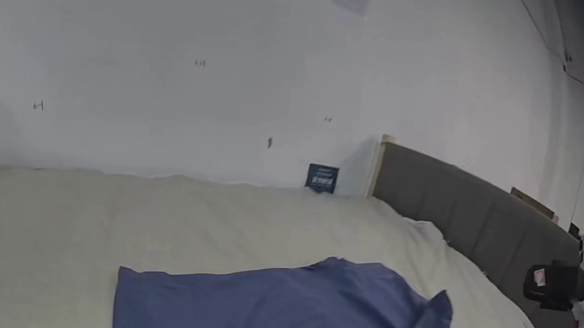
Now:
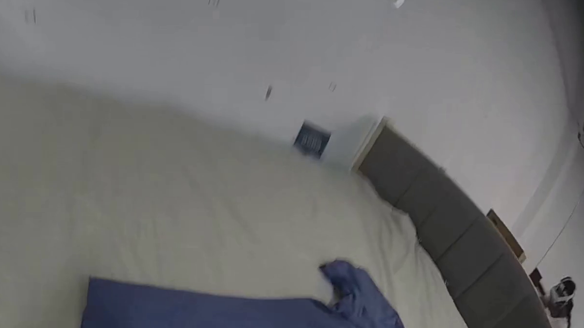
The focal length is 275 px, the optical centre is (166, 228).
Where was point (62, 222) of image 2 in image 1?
[89, 282]
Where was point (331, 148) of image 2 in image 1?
[342, 182]
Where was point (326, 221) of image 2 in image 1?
[348, 247]
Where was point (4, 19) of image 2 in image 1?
[17, 112]
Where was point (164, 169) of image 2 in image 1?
[181, 228]
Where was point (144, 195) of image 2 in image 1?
[165, 252]
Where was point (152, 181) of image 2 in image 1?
[171, 239]
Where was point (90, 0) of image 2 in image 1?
[92, 87]
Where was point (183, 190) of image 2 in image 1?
[201, 243]
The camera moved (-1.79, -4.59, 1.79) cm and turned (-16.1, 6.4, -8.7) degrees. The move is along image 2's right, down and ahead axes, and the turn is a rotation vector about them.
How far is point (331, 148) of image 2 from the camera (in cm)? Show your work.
Same point in image 1: (342, 182)
Lens distortion: too large to triangulate
Depth by eye ≈ 115.0 cm
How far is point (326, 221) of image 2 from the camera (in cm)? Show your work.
Same point in image 1: (348, 247)
Lens distortion: too large to triangulate
Depth by eye ≈ 64.1 cm
